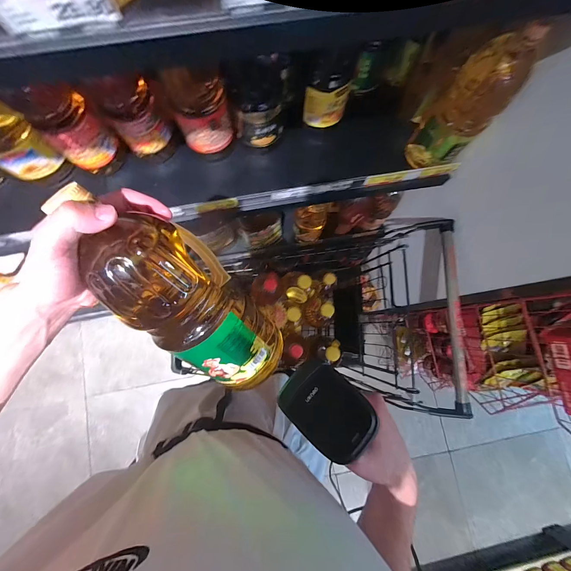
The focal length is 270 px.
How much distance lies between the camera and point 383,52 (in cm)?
54.2

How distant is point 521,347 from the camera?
0.678 metres

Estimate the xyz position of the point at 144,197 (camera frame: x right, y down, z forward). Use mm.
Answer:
(-136, -85, 259)

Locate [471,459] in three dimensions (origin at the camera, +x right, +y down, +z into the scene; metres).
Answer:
(0.894, 0.836, 1.295)

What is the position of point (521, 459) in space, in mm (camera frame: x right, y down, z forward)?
(1116, 826, 1276)

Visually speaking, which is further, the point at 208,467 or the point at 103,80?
the point at 103,80

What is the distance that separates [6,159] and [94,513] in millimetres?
640

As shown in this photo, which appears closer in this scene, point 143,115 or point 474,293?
point 143,115

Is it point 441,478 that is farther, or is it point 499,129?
point 441,478

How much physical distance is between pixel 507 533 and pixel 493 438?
16.88 inches

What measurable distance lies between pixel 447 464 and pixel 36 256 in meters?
1.732

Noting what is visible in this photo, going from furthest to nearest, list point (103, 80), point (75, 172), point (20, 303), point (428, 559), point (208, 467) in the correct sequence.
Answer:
point (428, 559)
point (75, 172)
point (103, 80)
point (208, 467)
point (20, 303)

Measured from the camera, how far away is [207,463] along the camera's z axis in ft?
1.006

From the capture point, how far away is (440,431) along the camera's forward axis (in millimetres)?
1337

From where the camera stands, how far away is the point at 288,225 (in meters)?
0.987

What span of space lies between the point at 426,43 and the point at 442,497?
1.759m

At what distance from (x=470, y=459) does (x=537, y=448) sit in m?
0.293

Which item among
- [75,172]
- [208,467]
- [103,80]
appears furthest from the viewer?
[75,172]

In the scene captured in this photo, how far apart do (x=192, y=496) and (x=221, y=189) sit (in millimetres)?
580

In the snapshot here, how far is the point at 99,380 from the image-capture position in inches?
53.04

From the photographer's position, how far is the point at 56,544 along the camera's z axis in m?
0.195

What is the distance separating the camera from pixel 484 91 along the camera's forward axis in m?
0.445

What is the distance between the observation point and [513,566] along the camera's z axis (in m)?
1.144
